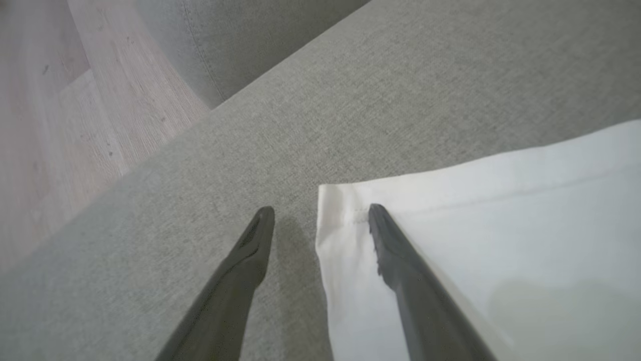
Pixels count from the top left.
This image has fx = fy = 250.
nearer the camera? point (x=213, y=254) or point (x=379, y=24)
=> point (x=213, y=254)
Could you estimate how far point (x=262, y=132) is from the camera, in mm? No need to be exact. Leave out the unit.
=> 125
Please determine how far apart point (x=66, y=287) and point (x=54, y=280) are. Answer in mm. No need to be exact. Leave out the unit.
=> 13
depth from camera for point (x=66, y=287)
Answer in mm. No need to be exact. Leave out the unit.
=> 123
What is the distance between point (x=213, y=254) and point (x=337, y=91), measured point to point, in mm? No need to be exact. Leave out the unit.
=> 98
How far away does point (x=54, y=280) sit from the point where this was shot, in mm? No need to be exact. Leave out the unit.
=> 127
